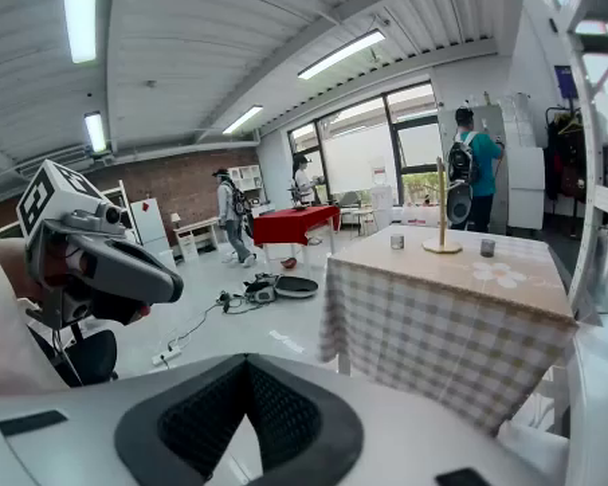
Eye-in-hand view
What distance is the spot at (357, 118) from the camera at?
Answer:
13 ft
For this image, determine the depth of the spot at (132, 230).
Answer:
10 ft
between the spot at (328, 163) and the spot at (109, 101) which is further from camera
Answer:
the spot at (328, 163)
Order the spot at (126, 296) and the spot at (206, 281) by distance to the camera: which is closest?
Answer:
the spot at (126, 296)
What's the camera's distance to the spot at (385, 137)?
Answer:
13 ft
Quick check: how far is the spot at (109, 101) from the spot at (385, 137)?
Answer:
15 ft
